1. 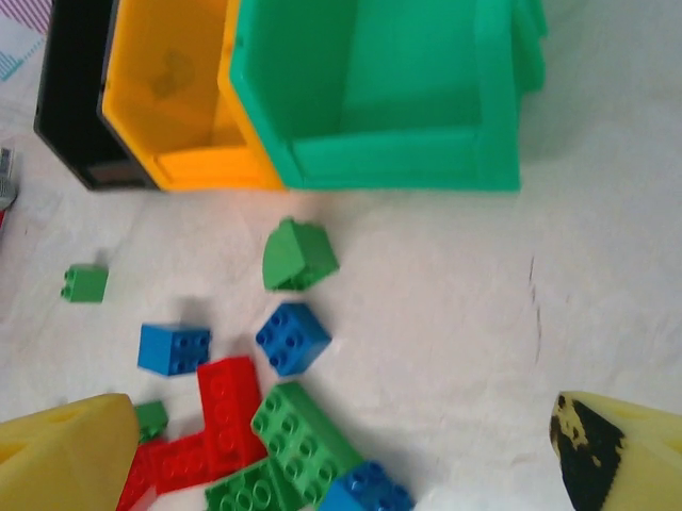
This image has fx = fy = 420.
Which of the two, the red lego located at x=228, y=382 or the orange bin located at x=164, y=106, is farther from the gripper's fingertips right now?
orange bin
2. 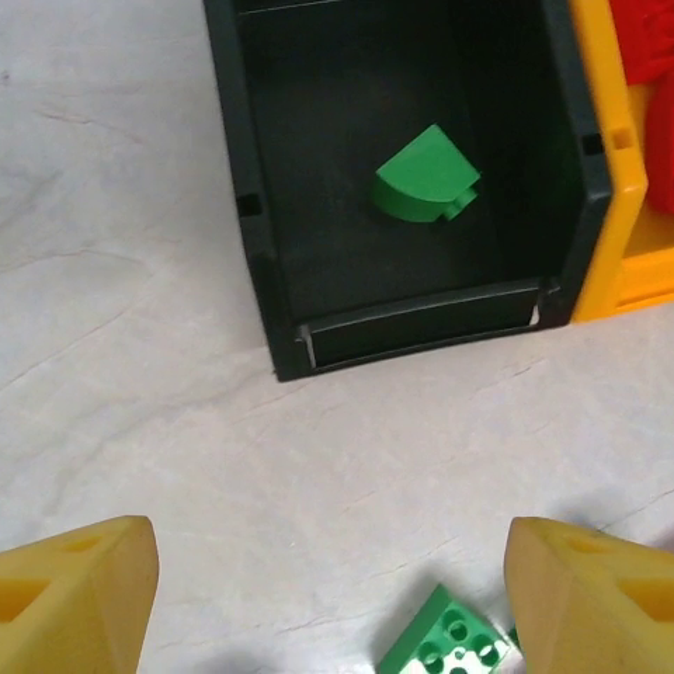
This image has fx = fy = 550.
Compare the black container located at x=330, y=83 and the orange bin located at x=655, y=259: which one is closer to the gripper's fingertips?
orange bin
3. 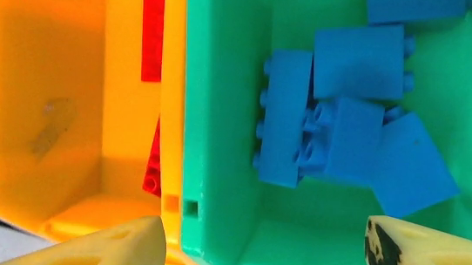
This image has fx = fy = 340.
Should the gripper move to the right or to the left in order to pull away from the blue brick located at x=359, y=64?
left
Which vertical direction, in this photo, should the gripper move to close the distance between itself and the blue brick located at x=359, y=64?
up
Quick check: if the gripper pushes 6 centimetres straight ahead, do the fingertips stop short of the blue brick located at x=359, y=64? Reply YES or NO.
YES.
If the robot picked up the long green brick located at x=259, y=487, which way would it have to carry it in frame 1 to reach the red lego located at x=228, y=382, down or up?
up
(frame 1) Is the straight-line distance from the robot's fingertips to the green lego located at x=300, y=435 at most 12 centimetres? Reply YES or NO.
NO.
